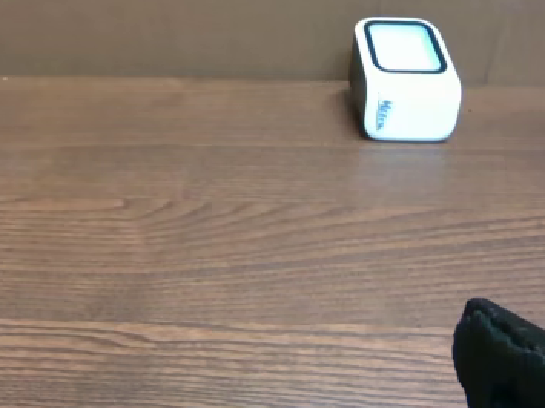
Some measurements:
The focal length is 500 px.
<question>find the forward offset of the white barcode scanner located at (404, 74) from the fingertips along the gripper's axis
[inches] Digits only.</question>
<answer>15.3</answer>
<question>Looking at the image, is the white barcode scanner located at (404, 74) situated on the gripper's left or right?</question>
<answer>right</answer>
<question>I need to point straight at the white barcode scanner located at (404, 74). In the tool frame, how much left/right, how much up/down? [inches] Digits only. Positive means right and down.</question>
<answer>(7.2, 3.1)</answer>
